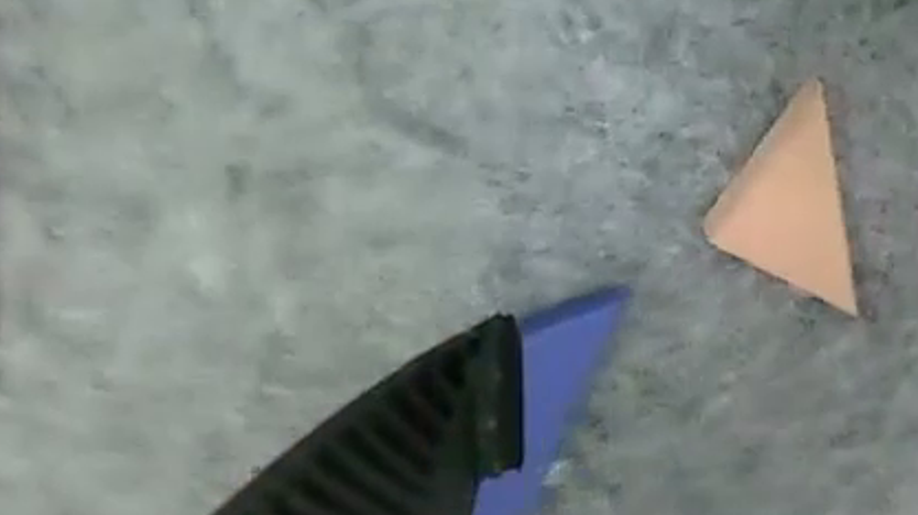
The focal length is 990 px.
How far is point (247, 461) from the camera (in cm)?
20.5
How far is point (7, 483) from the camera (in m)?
0.204
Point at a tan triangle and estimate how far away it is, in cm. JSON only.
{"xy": [776, 218], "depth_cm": 18.6}
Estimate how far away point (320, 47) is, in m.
0.178
